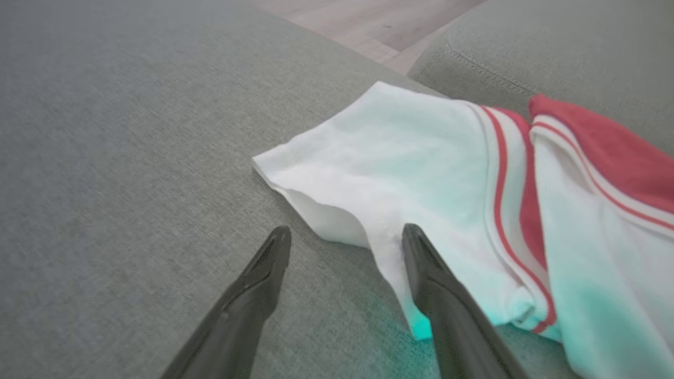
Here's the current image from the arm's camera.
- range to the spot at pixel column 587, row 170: 117 millimeters.
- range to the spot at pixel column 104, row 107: 160 millimeters.
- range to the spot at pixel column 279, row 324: 96 millimeters.
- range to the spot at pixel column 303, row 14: 1164 millimeters.
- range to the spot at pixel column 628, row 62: 354 millimeters.
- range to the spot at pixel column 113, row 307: 95 millimeters.
